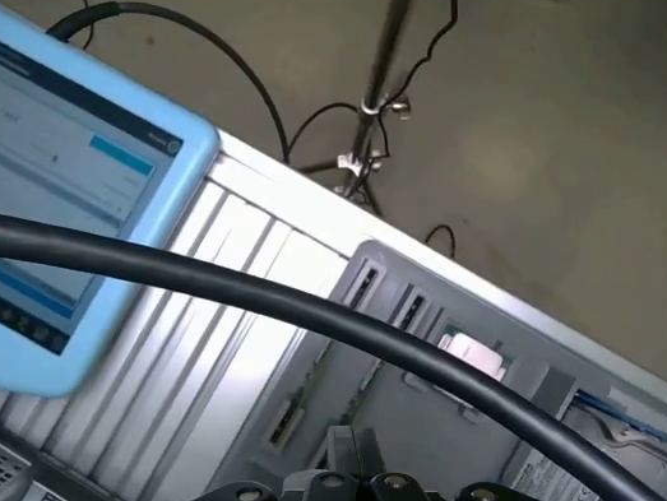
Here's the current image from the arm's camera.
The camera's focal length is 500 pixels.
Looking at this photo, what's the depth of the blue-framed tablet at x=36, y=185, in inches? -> About 13 inches from the camera.
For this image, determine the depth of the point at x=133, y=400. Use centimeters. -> 36 centimeters from the camera.
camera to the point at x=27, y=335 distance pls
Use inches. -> Estimated at 13 inches.
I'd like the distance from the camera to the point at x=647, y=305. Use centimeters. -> Around 126 centimeters.
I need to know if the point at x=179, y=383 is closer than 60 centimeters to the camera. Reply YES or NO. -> YES
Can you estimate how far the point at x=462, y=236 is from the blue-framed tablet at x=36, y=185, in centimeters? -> Around 106 centimeters, point to point.
